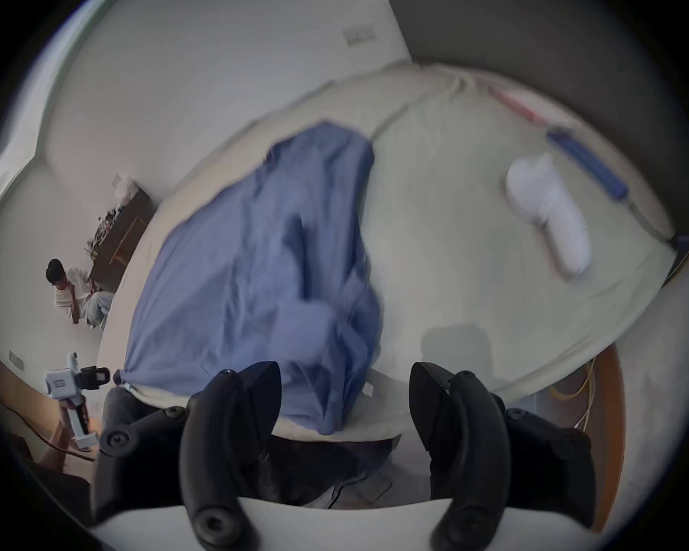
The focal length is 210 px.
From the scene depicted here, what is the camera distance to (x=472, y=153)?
0.757ft

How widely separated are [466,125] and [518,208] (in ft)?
0.729

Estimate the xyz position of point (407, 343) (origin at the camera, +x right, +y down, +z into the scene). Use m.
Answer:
(0.051, 0.056, 0.161)

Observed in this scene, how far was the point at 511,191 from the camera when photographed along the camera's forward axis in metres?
0.166

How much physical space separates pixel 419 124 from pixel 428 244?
0.929 feet

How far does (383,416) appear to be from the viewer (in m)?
0.146

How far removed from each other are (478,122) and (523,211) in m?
0.240

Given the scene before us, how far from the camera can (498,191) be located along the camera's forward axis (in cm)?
19.0

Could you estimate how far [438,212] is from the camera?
0.207 metres

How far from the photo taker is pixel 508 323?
5.31 inches

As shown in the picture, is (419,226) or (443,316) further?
(419,226)

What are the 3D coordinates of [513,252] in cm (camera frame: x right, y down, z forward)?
(16.0, -2.2, 15.7)

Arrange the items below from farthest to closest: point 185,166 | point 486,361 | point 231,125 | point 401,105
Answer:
point 185,166
point 231,125
point 401,105
point 486,361

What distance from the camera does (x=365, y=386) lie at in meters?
0.160

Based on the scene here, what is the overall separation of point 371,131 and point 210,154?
132.2 cm

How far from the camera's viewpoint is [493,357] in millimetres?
129

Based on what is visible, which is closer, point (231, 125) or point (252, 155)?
point (252, 155)

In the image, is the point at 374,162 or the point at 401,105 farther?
the point at 401,105

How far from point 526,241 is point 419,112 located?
0.360 meters

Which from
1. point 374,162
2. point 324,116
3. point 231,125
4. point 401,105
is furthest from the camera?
point 231,125

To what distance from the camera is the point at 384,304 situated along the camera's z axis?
18.4 centimetres

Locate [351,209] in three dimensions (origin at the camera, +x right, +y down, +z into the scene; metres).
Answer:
(0.009, -0.076, 0.236)

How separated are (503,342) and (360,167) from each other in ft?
0.893
